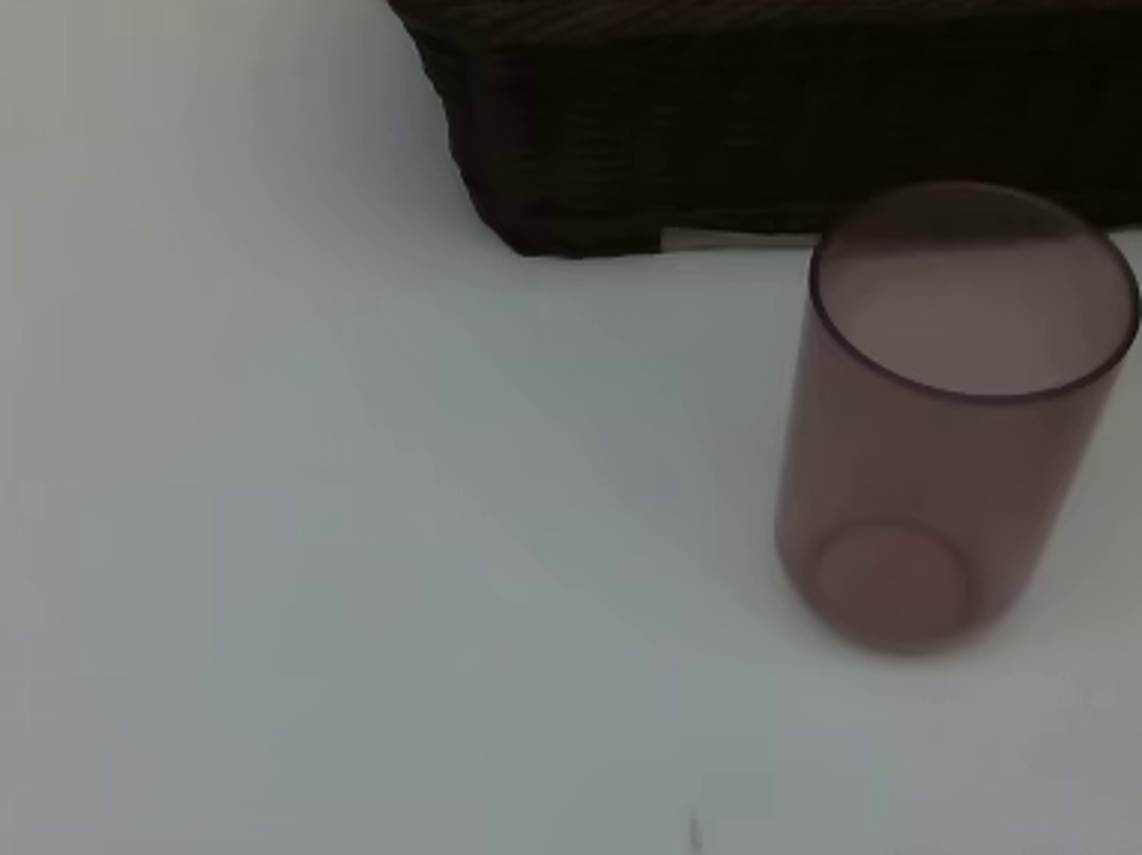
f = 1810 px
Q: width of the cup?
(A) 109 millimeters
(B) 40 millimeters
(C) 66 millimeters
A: C
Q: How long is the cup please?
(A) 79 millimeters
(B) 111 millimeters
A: B
